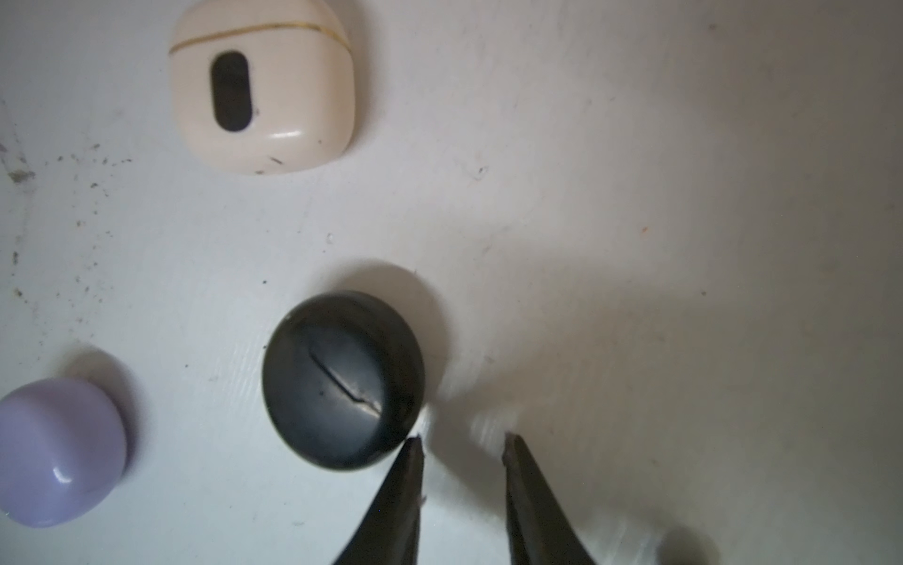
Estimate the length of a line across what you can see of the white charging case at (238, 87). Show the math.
Physical size: about 5.2 cm
Edges: (171, 87), (353, 87)
Apparent size = 353 - 171 = 182 px
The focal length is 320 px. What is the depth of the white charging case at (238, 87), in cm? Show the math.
Distance from the camera = focal length * physical size / apparent size = 320 * 5.2 / 182 = 9.1 cm
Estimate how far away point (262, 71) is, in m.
0.083
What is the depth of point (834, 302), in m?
0.083
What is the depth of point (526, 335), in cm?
9.6
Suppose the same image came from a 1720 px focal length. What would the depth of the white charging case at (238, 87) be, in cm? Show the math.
Distance from the camera = focal length * physical size / apparent size = 1720 * 5.2 / 182 = 49.1 cm
